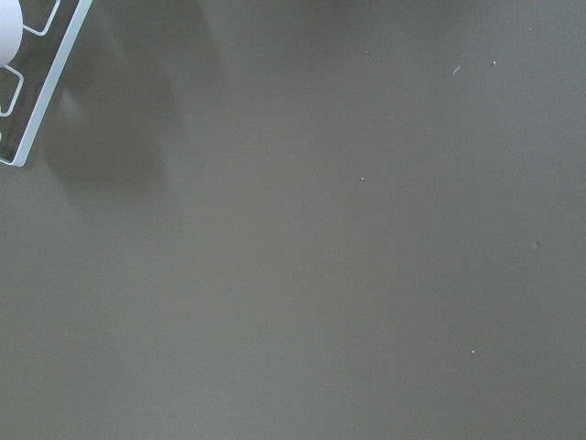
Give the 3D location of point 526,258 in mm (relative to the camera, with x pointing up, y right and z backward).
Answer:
(-32, 202, -368)

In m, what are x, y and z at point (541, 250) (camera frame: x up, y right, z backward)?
(-0.024, 0.214, -0.367)

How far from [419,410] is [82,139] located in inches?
15.84

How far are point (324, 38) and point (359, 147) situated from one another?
0.11 metres

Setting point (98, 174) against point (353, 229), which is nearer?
point (353, 229)

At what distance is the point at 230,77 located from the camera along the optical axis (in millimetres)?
400

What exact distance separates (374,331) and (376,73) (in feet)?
0.76

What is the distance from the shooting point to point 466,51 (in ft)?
1.24

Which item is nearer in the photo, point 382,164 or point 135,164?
point 382,164

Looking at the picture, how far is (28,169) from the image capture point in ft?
1.38

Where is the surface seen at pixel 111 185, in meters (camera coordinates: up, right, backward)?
(0.036, -0.175, -0.410)

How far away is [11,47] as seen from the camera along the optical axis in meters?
0.33

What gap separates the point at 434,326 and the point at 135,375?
0.28 metres

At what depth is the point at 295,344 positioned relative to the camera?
0.39m

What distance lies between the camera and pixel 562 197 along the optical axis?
36.6cm

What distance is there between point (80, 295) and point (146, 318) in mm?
71

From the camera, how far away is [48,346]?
1.357ft

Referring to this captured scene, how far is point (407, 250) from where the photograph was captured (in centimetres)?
37.9

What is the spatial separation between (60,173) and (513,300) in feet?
1.43

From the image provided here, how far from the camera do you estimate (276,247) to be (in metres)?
0.39

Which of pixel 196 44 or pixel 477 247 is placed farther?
pixel 196 44
